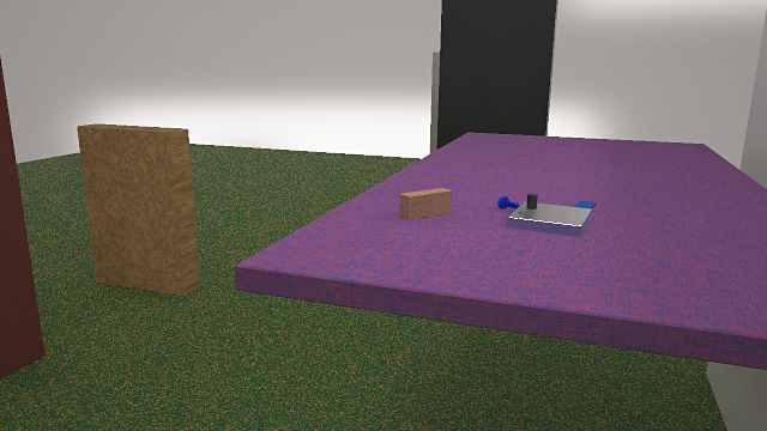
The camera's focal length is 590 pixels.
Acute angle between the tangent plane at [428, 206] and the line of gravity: 0°
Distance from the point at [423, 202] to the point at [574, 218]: 0.202 m
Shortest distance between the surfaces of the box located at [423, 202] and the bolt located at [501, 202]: 0.077 m
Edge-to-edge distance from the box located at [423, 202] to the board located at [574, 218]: 0.091 m
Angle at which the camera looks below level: 15°
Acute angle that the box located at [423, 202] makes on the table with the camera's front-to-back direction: 56°
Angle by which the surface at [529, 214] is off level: 3°
